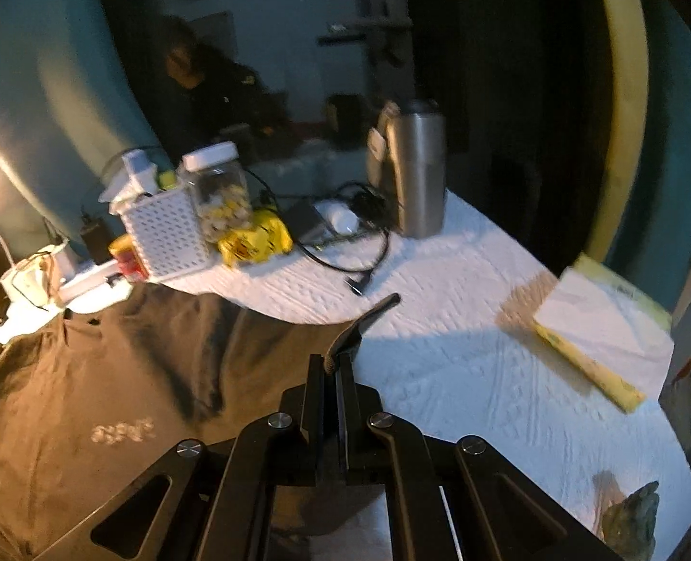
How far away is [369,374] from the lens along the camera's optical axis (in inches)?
8.31

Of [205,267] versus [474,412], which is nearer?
[474,412]

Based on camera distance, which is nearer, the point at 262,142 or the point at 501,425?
the point at 501,425

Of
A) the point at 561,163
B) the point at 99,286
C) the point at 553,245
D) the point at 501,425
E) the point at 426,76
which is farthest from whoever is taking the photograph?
the point at 553,245

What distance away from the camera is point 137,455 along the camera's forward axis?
0.147m

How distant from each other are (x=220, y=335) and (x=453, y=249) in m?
0.266

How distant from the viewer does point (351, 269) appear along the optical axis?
0.316 metres

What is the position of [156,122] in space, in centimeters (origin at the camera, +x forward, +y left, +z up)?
(34.4, 29.1, 25.2)

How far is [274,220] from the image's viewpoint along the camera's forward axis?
339 mm

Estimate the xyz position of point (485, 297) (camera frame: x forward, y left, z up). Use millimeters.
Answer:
(260, -134, -15)

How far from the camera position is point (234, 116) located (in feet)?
1.337

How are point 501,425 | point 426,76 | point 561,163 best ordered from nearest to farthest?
point 501,425 < point 426,76 < point 561,163

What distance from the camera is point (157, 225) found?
1.000 feet

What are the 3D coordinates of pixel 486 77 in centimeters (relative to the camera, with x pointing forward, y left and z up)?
(42.5, -28.0, 39.1)

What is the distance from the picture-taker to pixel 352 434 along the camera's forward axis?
0.074 metres

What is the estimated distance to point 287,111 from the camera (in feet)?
1.420

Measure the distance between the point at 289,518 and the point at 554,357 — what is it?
225 mm

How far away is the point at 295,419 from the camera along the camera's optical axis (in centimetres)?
8.1

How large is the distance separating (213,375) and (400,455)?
188 mm

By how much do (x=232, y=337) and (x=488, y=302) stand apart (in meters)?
0.233

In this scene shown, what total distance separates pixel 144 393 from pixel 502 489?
25.1 cm

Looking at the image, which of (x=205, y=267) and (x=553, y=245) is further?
(x=553, y=245)

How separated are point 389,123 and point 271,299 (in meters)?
0.222
